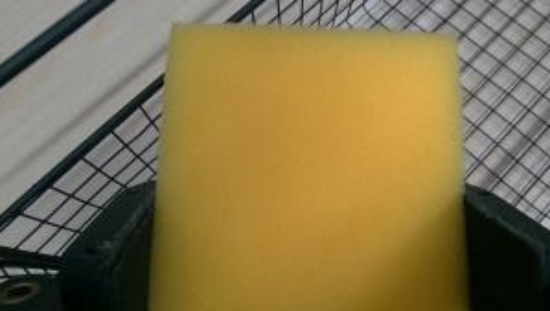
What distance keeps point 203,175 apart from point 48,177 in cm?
6.9

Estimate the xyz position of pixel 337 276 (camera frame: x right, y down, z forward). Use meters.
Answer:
(0.012, 0.024, 0.079)

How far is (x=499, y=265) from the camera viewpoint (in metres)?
0.074

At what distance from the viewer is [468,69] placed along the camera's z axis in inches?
8.55

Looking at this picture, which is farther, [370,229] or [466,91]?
[466,91]

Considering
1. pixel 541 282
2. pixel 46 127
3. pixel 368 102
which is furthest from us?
pixel 46 127

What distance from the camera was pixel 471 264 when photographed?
82 millimetres

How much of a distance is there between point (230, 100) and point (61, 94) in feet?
0.566

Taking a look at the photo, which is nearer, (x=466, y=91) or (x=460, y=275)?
(x=460, y=275)

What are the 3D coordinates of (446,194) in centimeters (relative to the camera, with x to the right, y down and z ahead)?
(3.6, 0.8, 8.4)

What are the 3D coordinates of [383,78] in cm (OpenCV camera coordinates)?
(2.3, -1.6, 8.7)

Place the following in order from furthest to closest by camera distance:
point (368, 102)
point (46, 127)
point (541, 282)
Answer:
point (46, 127)
point (368, 102)
point (541, 282)

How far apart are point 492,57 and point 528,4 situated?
0.042m

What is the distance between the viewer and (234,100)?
8.5 cm

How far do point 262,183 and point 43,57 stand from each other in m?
0.201

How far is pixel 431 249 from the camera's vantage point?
0.267ft

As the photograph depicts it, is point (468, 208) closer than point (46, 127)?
Yes

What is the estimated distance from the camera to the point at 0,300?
5.9 cm

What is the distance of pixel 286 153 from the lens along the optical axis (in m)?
0.083

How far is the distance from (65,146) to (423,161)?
18.9 cm

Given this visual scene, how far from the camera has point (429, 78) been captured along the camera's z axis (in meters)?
0.088

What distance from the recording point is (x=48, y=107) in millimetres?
215

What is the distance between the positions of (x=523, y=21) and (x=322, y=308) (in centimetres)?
22.3
